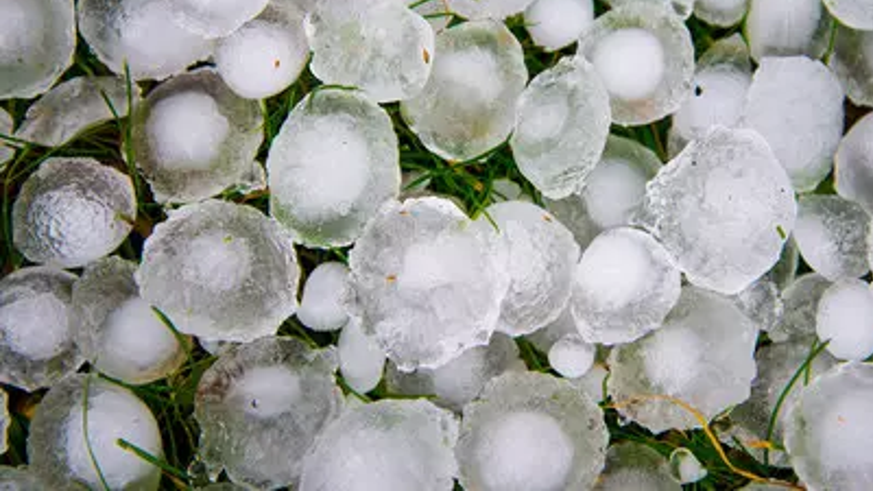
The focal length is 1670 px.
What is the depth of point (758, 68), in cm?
34.7
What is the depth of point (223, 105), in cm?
33.9
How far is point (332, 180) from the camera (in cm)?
32.5
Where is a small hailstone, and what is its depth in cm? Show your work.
Location: (561, 127)
Edge pixels: (548, 197), (577, 57)
Size in pixels = sqrt((577 - 548)**2 + (197 - 57)**2) = 143 px
Physical size ~ 2.8 cm
Depth = focal length * physical size / size in pixels = 1670 * 2.8 / 143 = 32.7 cm
